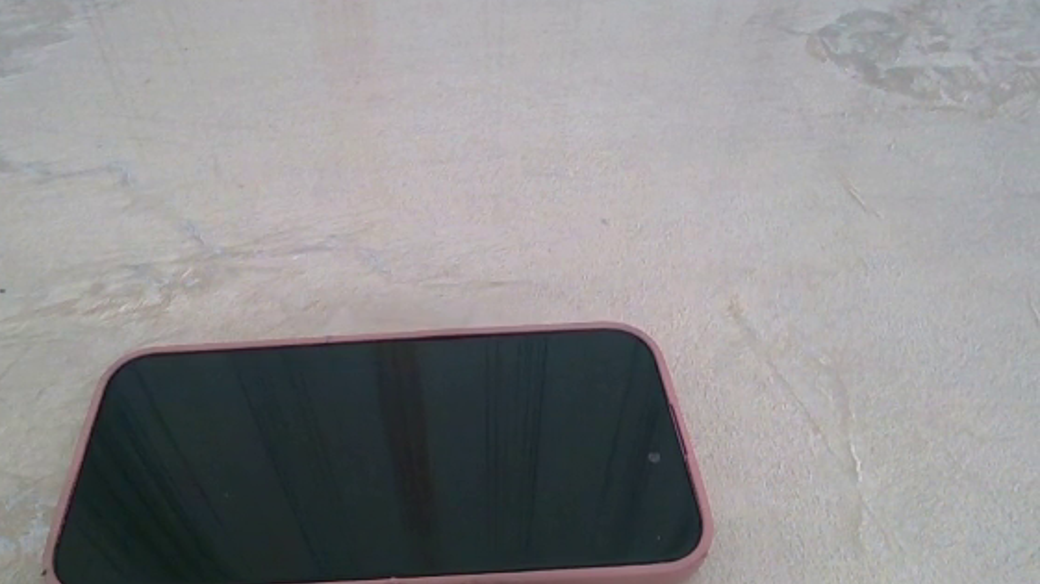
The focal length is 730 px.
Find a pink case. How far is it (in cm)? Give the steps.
Location: (382, 460)
Endpoints: (66, 485), (692, 453)
Span in pixels = √((692 − 66)² + (485 − 453)²) = 627 px
Actual span ≈ 14.9 cm
Distance from the camera = focal length × actual span / span in pixels = 730 × 14.9 / 627 = 17.3 cm
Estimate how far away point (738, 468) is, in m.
0.181
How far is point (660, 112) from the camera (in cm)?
27.8
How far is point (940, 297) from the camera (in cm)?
21.4
